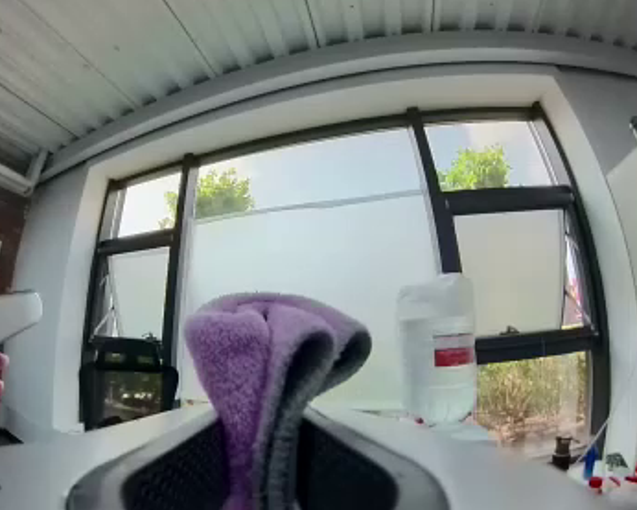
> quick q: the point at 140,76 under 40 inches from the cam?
no
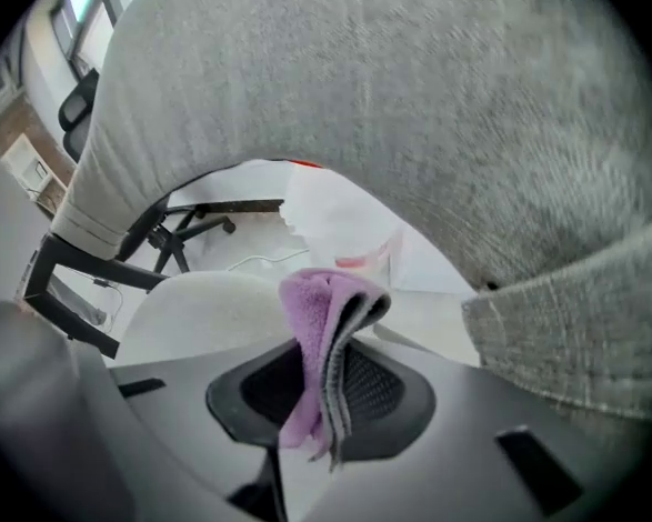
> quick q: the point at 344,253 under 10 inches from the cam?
no
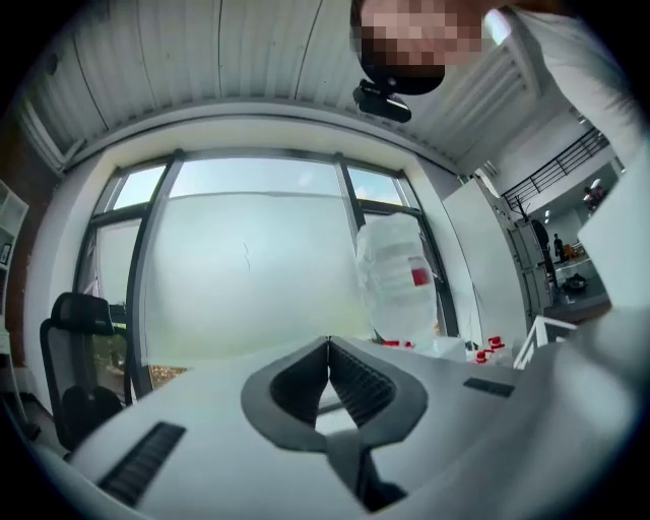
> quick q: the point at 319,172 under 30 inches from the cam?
no
